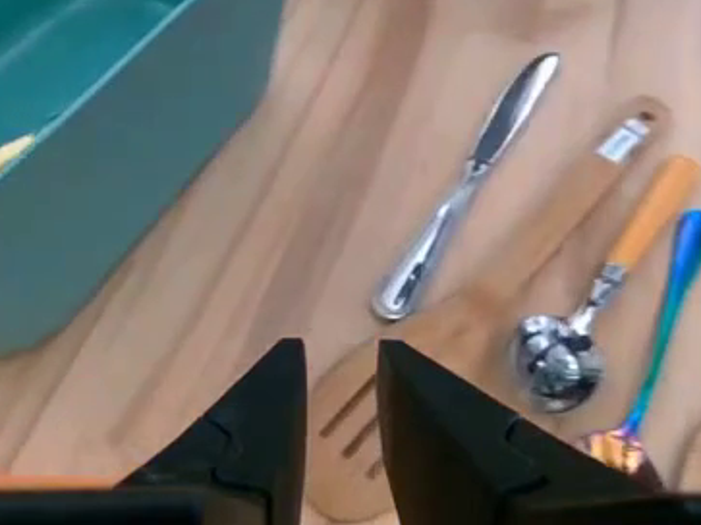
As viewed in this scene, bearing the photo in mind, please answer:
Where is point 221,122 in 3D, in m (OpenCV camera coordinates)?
(-0.066, -0.070, 0.309)

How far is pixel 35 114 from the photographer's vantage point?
1.083ft

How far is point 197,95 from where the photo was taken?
0.27m

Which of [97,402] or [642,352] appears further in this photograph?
[642,352]

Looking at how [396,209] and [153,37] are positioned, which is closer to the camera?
[153,37]

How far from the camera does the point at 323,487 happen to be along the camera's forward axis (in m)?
0.24

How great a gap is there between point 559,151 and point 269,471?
331mm

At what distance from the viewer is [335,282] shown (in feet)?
0.98

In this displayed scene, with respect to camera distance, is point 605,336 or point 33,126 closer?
point 605,336

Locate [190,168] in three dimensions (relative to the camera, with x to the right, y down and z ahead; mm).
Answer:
(-80, -46, 303)

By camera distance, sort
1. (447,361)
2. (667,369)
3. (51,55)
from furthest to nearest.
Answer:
1. (51,55)
2. (667,369)
3. (447,361)

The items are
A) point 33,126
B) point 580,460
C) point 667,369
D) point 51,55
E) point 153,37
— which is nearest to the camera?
point 580,460

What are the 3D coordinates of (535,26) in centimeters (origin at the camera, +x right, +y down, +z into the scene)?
(11.8, -15.2, 41.5)

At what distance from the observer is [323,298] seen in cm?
29.3

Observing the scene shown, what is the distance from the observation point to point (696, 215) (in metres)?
0.34

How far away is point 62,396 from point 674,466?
0.26m

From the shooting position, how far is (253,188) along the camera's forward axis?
322mm

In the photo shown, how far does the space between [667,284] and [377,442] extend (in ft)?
0.55

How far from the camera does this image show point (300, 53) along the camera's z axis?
381 mm

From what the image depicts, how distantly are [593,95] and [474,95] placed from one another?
72mm

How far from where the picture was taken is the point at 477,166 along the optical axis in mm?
344

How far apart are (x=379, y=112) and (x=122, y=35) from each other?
164 mm

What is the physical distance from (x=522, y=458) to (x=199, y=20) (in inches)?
8.27
